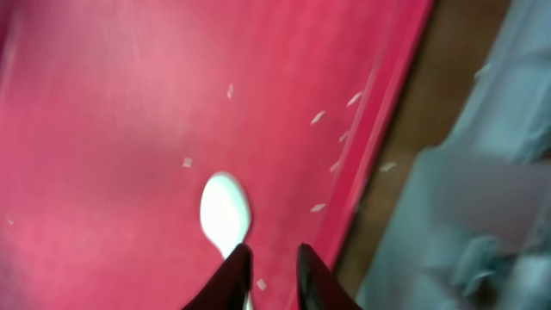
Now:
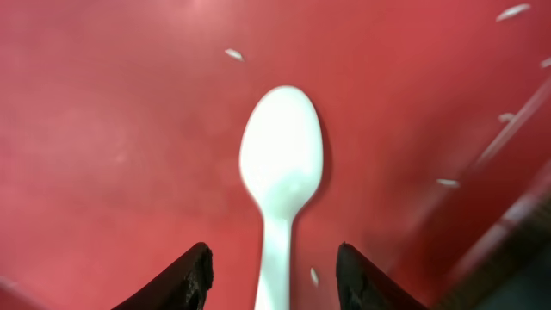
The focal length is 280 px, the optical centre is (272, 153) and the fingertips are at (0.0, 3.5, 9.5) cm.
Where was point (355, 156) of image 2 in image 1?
[265, 203]
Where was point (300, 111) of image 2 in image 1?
[232, 184]
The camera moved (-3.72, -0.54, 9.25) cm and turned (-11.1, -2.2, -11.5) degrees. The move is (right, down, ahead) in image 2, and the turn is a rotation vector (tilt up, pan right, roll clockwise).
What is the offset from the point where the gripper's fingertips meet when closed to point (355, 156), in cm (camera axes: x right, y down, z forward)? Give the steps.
In image 1: (265, 203)
Lens distortion: small
With the camera's turn undone = (265, 203) rotated by (11.1, 2.2, 11.5) degrees = (271, 147)
Disparity in x = 271 − 355 = -84 px
Pixels from centre = 271 − 272 = -1 px
Depth = (focal length × move right − pixels from centre × move ahead) / disparity = (280 × (-3.72) − (-1) × 9.25) / (-84) = (-1041.6 − (-9.25)) / (-84) = -1032.35 / (-84) = 12.3 cm
Right of the camera = (x − centre x) × depth / focal length = (355 − 272) × 12.3 / 280 = 3.6 cm
Down from the camera = (y − centre y) × depth / focal length = (156 − 153) × 12.3 / 280 = 0.1 cm
Offset = (right, down, depth) − fingertips = (3.6, 0.1, 12.3) − (0.0, 3.5, 9.5) = (3.6, -3.4, 2.8) cm
Between the fingers? no
